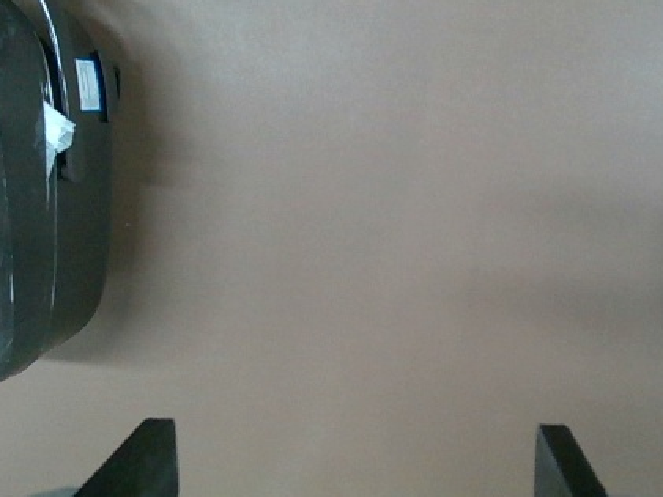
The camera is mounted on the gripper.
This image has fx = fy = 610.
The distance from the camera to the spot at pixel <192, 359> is 70.2 cm.
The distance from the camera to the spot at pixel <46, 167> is 50.7 cm.
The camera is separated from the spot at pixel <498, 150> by 60.3 cm.
